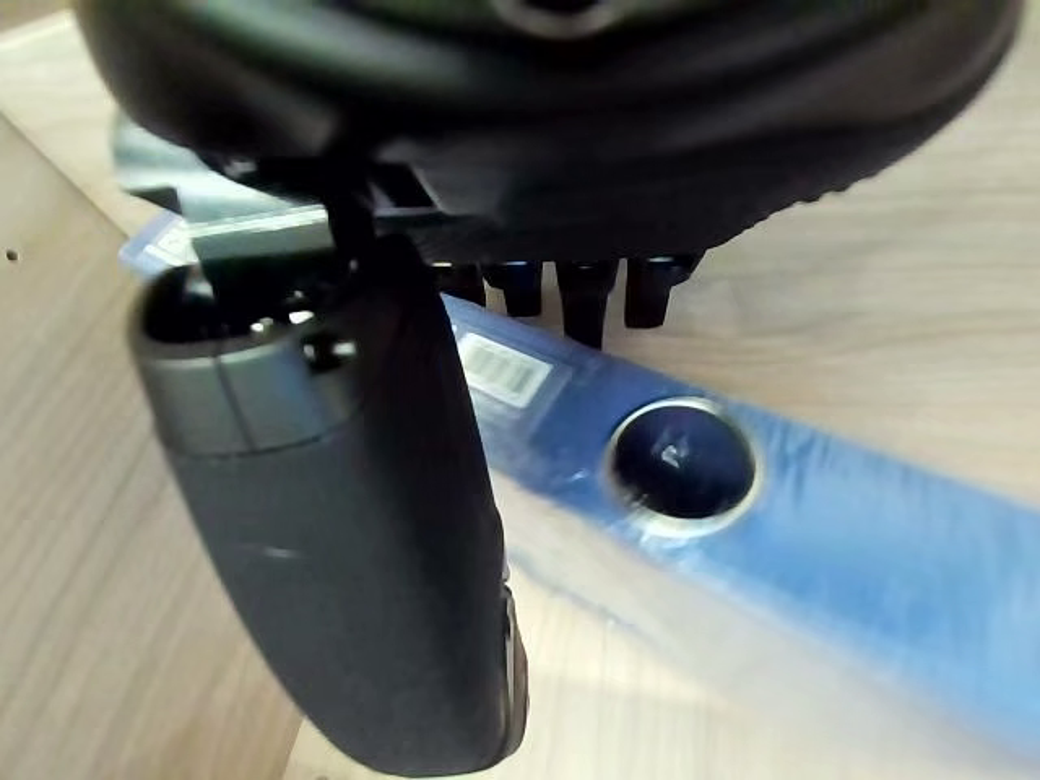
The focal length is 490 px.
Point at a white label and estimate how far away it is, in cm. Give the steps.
Position in the image: (499, 372)
Edges: (488, 394), (508, 347)
Apparent size = √((508 − 488)² + (394 − 347)²) = 51 px
Physical size ≈ 1.4 cm
Distance = focal length × physical size ÷ apparent size = 490 × 1.4 ÷ 51 = 13.5 cm
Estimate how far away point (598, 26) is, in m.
0.037
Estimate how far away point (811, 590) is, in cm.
9.9
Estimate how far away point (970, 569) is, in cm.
9.2
